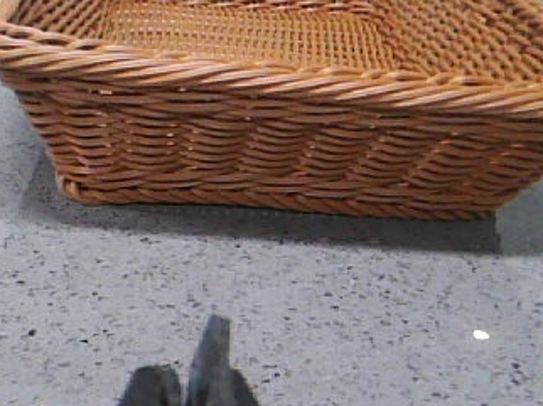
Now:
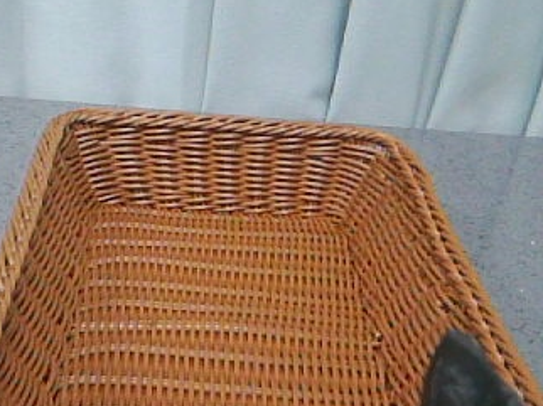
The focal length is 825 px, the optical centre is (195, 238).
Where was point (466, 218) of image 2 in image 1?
hidden
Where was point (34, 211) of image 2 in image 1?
out of view
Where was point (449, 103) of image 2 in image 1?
out of view
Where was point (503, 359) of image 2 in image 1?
out of view
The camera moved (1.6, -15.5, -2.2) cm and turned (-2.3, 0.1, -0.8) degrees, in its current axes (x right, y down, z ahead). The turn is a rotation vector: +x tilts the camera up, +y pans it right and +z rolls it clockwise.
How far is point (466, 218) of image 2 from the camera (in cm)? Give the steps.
Same point in image 1: hidden, so can't triangulate
Depth by eye ≈ 62.0 cm
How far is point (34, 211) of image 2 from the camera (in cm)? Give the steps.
Same point in image 1: out of view, so can't triangulate
Depth by eye ≈ 44.0 cm
